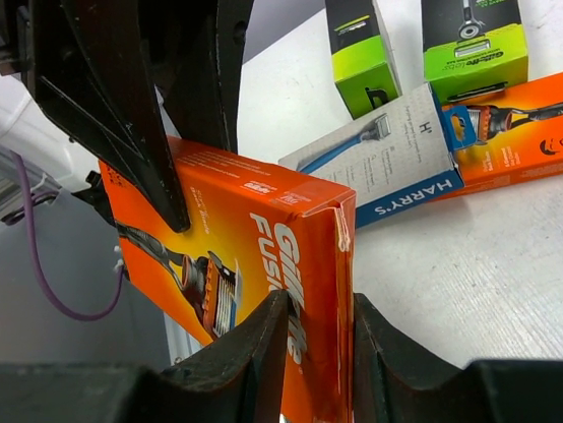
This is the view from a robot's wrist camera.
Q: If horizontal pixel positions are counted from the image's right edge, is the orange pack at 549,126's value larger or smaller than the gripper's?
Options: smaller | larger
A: smaller
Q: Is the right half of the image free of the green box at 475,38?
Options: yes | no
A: no
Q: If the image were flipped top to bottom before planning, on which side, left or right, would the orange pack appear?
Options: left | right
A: right
